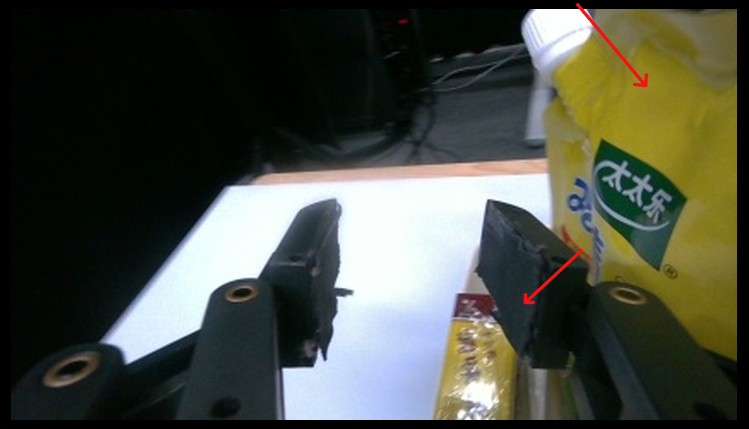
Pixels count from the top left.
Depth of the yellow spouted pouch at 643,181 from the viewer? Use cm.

8.6 centimeters, roughly.

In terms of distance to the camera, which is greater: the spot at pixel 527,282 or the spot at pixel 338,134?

It's the spot at pixel 338,134.

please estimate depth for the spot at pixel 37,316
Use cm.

Roughly 83.0 centimeters from the viewpoint.

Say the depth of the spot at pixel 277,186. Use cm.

It's roughly 46.9 centimeters from the lens.

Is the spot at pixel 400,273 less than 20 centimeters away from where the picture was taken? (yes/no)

No

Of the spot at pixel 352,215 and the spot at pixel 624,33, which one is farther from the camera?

The spot at pixel 352,215, I'd say.

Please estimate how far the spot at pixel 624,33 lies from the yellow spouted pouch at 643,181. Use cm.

Around 3.6 centimeters.

